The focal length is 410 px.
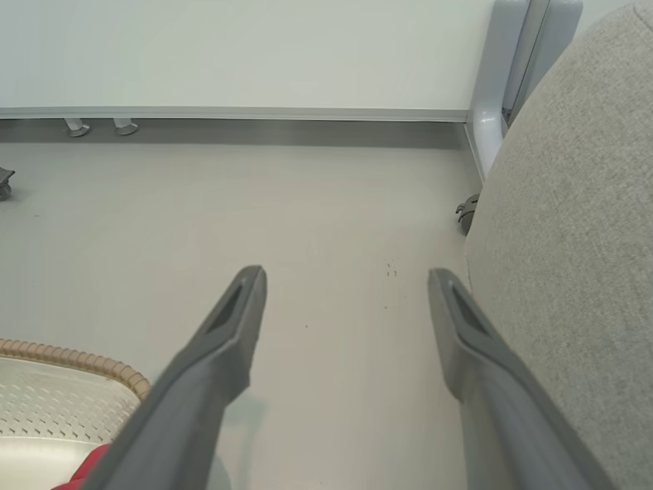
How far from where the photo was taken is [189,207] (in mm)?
584

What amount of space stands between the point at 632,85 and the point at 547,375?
0.136m

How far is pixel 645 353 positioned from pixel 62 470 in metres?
0.440

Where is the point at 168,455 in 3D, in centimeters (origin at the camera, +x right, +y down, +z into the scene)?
(-2.4, 3.2, 6.1)

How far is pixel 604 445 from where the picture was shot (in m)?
0.140

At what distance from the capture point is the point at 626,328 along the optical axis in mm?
140

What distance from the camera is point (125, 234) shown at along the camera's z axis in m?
0.556

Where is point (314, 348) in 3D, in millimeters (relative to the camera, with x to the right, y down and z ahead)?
(-13, 110, 432)

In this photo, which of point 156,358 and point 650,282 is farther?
point 156,358

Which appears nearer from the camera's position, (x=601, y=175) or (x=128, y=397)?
(x=601, y=175)

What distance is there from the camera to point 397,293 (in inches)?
18.57

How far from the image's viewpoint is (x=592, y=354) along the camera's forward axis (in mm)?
153

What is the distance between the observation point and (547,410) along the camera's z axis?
0.224ft

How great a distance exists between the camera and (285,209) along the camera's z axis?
57.3 centimetres

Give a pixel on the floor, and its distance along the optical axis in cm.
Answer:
(341, 198), 58.5 cm

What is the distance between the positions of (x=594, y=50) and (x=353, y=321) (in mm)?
325

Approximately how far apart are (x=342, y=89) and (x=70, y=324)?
0.462 meters

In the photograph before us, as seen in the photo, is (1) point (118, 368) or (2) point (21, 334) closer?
(1) point (118, 368)
